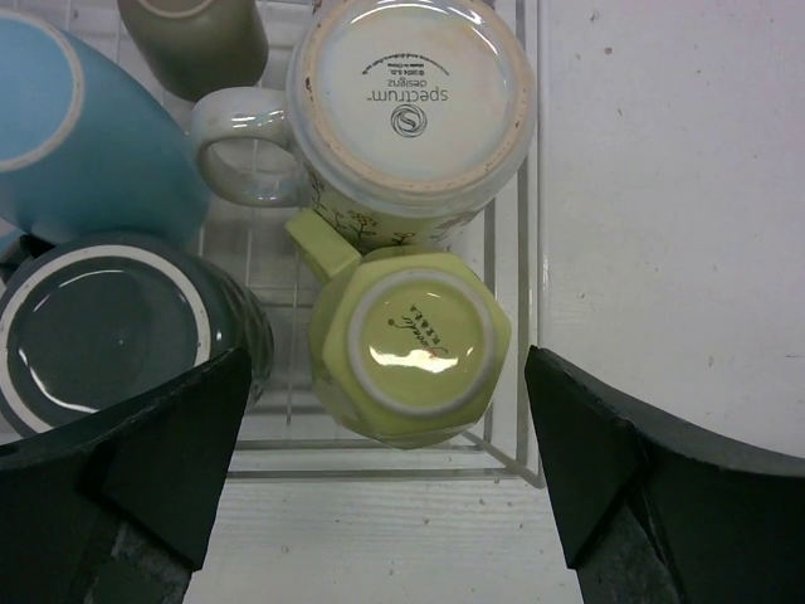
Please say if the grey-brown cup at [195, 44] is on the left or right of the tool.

Left

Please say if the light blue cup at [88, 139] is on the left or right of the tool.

Left

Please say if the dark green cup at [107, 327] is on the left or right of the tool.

Left

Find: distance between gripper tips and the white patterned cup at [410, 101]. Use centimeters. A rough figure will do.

9 cm

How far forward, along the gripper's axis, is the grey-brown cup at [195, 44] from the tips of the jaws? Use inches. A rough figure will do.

6 in

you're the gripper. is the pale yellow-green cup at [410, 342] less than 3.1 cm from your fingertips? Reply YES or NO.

YES

